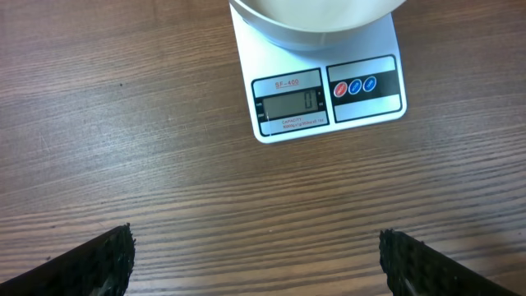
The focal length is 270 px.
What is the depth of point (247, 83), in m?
0.26
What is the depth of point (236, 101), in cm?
27.7
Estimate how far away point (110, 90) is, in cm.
27.9
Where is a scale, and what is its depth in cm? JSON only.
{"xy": [320, 91], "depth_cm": 25.7}
